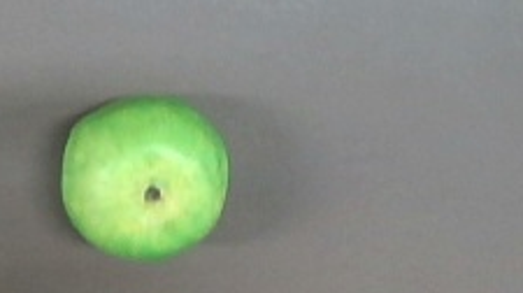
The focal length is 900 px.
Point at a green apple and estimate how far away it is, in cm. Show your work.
Pixel: (145, 182)
Edges: (61, 180), (226, 180)
Span in the image = 226 − 61 = 165 px
Actual span ≈ 7.4 cm
Depth = focal length × actual span / span in the image = 900 × 7.4 / 165 = 40.4 cm
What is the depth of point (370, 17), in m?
0.439
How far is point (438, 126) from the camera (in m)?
0.450
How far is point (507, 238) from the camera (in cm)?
46.1
